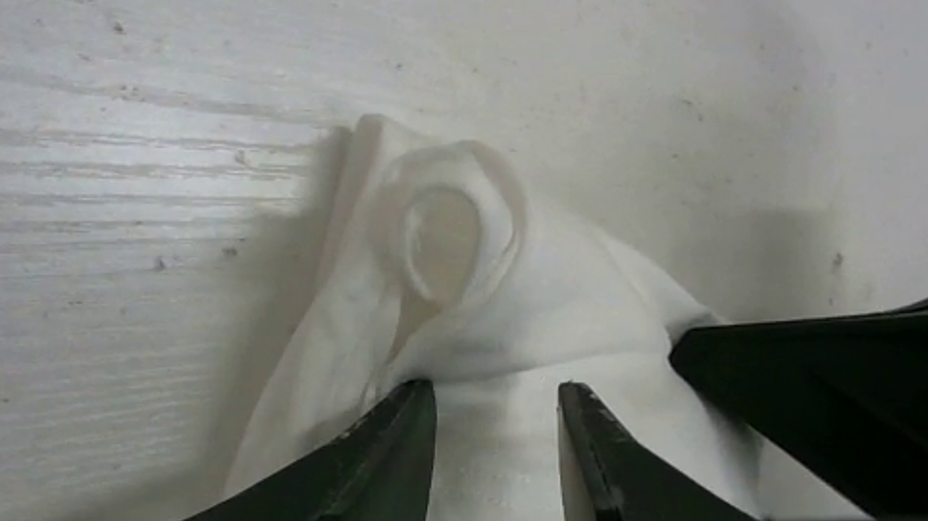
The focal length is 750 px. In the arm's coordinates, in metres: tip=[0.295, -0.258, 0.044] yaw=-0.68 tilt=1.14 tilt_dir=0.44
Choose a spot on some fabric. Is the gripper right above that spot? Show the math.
Fabric: at (463, 281)
Going straight down, the gripper lands at: (473, 399)
Error right in the picture ~ -0.014 m
Error up in the picture ~ 0.022 m
Picture right, in the arm's axes = (cos(yaw), sin(yaw)) = (cos(-0.68), sin(-0.68)) = (0.778, -0.629)
Picture up, in the arm's axes = (-sin(yaw), cos(yaw)) = (0.629, 0.778)
Move = error right * picture right + error up * picture up = -0.014 * (0.778, -0.629) + 0.022 * (0.629, 0.778) = (0.003, 0.026) m
Target = tip + move = (0.295, -0.258) + (0.003, 0.026) = (0.298, -0.232) m
Length of the move = sqrt(0.003**2 + 0.026**2) = 0.026 m
Lined up (within 0.02 m)? 0.026 >= 0.02, so no
